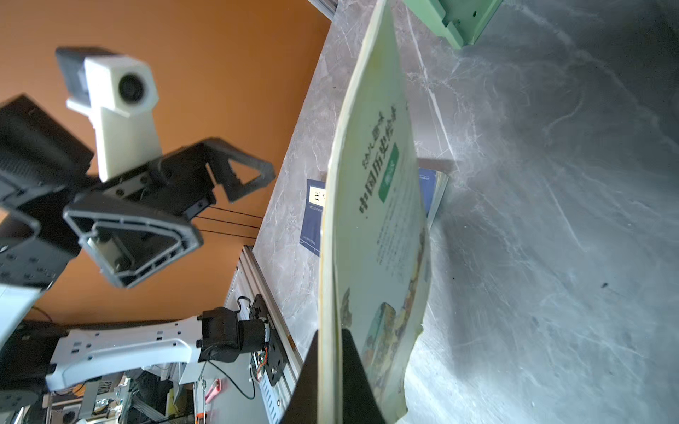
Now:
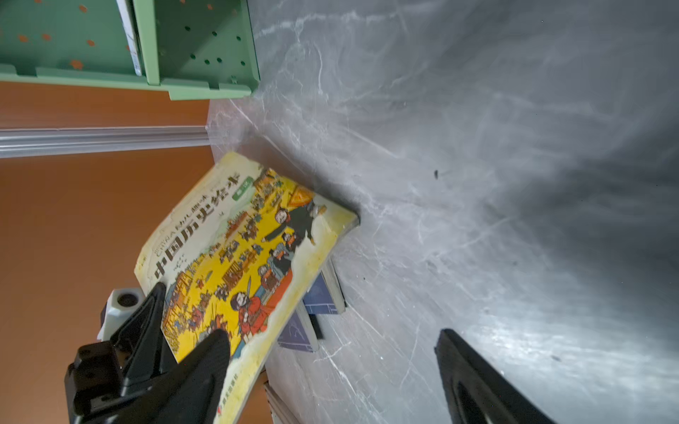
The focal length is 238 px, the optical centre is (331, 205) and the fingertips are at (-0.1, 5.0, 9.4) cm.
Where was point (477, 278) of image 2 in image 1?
[569, 356]
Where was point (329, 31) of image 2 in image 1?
[610, 100]
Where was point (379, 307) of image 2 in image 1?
[450, 303]
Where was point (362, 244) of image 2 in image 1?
[475, 260]
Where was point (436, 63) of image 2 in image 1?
out of view
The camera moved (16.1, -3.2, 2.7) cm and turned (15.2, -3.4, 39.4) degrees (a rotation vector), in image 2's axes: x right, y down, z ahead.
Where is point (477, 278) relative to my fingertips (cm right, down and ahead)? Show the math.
In image 1: (569, 356)
Lens distortion: small
Without the rotation = (569, 356) rotated by (-15.2, 3.4, -39.4) degrees = (705, 222)
Disparity in x = 705 − 477 = 228 px
Pixels from centre = 705 − 331 = 374 px
Depth = (focal length × move right − pixels from centre × move ahead) ÷ disparity = (238 × 16.1 − 374 × 2.7) ÷ 228 = (3831.8 − 1009.8) ÷ 228 = 2822 ÷ 228 = 12.4 cm
Right of the camera ≈ 7.6 cm
Down from the camera ≈ 3.6 cm
From the fingertips = (right, down, depth) − fingertips = (7.6, 3.6, 12.4) − (-0.1, 5.0, 9.4) = (7.7, -1.4, 3.0) cm
Between the fingers? no
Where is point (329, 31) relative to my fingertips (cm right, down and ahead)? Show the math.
In image 1: (610, 100)
Lens distortion: small
Without the rotation = (610, 100) rotated by (-15.2, 3.4, -39.4) degrees = (496, 25)
Disparity in x = 496 − 329 = 167 px
Pixels from centre = 496 − 331 = 165 px
Depth = (focal length × move right − pixels from centre × move ahead) ÷ disparity = (238 × 16.1 − 165 × 2.7) ÷ 167 = (3831.8 − 445.5) ÷ 167 = 3386.3 ÷ 167 = 20.3 cm
Right of the camera ≈ -0.2 cm
Down from the camera ≈ -13.9 cm
From the fingertips = (right, down, depth) − fingertips = (-0.2, -13.9, 20.3) − (-0.1, 5.0, 9.4) = (-0.1, -18.9, 10.9) cm
Between the fingers? no
